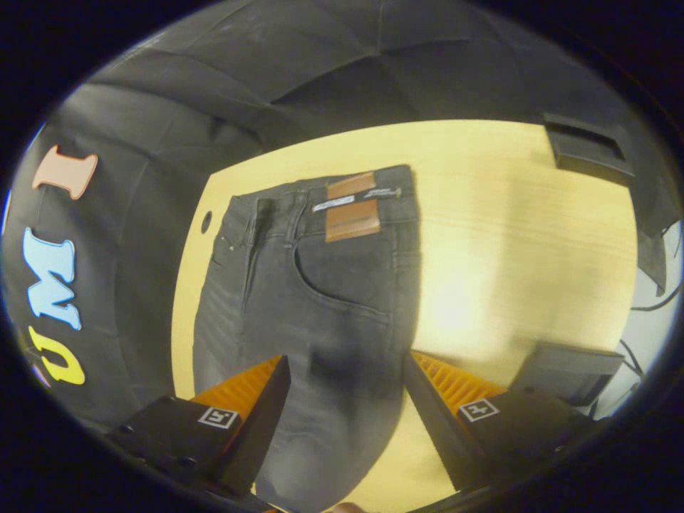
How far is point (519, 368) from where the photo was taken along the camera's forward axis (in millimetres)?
92

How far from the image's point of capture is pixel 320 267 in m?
0.188

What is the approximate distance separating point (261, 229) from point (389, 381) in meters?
0.209

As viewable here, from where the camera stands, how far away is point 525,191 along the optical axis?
0.371ft

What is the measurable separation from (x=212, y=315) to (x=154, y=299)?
43.8cm

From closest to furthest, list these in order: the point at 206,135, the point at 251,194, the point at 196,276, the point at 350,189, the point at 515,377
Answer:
the point at 515,377
the point at 350,189
the point at 251,194
the point at 196,276
the point at 206,135

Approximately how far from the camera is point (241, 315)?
0.231 meters

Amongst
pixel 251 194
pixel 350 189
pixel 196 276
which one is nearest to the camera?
pixel 350 189

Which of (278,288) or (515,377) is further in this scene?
(278,288)

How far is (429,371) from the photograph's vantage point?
0.343ft

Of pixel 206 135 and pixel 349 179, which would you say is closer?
pixel 349 179

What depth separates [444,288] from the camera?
0.137m

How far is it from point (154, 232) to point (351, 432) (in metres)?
0.703

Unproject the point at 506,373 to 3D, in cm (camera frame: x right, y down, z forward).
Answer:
(10.3, 8.2, 9.7)

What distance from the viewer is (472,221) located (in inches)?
5.27

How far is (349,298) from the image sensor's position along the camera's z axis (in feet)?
0.544

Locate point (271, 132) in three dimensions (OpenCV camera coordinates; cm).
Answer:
(-22.1, -44.0, 59.2)

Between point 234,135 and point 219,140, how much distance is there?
2.18 inches

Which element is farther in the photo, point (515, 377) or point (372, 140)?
point (372, 140)

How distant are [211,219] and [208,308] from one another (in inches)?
8.12

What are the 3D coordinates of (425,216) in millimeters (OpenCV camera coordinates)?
(60, -33, 155)

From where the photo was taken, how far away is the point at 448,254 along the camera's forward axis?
5.51 inches

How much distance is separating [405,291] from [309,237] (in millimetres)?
100
